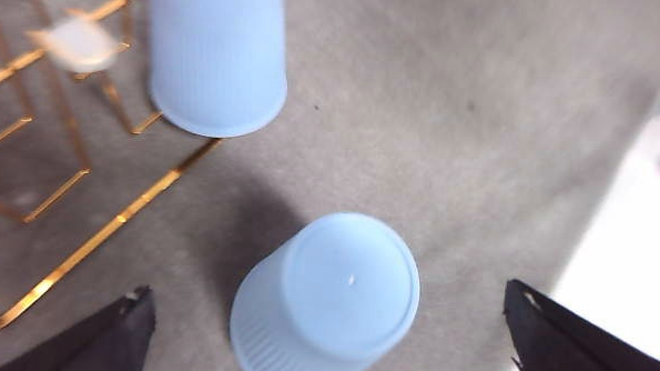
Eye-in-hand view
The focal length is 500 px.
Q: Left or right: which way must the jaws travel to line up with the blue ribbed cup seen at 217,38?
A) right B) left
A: B) left
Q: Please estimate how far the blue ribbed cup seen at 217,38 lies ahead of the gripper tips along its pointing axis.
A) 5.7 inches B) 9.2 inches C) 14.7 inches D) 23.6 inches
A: A) 5.7 inches
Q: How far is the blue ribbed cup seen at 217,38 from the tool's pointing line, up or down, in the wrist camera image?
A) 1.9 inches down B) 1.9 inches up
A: B) 1.9 inches up
